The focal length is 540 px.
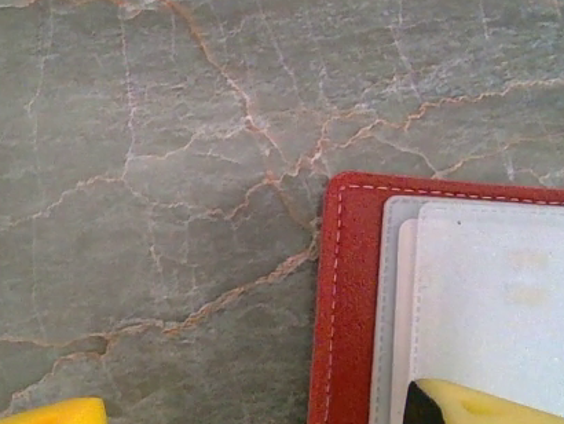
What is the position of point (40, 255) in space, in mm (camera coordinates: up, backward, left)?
(-10, -120, 55)

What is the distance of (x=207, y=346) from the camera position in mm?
121

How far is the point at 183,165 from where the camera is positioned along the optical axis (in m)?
0.123

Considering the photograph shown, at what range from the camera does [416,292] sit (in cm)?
12.2

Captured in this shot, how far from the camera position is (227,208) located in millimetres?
123

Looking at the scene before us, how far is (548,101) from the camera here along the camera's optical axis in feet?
0.422

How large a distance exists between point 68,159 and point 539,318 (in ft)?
0.367

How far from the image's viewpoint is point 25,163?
0.120m

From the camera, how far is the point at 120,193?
12.1cm

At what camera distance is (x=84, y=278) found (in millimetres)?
120

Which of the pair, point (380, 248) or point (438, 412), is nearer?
point (438, 412)

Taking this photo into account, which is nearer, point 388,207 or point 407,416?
point 407,416

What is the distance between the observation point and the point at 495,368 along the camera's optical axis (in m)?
0.122

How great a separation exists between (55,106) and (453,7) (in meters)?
0.095

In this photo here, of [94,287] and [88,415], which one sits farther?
[94,287]

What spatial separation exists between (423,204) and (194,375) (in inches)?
2.52

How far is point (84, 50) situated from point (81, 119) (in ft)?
0.053

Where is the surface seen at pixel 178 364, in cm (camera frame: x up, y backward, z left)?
(-3.4, -12.1, 2.3)

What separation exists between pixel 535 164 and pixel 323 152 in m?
0.049

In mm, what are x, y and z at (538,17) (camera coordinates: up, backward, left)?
(46, -129, -60)

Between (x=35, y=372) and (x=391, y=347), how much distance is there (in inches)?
3.16
